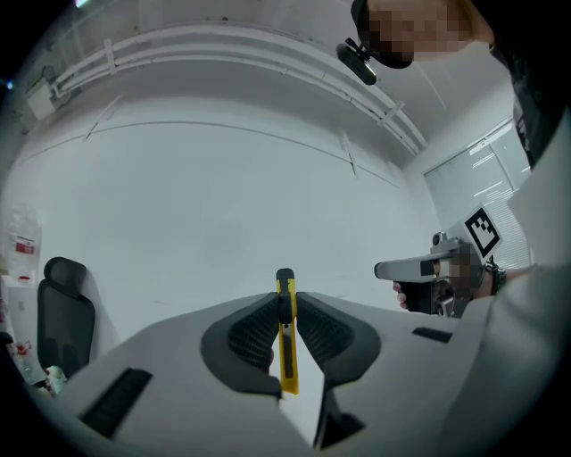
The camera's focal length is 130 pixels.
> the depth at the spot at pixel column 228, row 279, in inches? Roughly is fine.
21 inches
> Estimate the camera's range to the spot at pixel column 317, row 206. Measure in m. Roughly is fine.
0.81 meters
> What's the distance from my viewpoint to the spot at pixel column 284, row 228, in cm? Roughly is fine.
69 centimeters
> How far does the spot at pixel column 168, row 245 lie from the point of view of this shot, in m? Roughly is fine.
0.48 meters
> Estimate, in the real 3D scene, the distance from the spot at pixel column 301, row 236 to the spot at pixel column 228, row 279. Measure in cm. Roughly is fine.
41 centimeters
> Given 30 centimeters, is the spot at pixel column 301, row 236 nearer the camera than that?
no
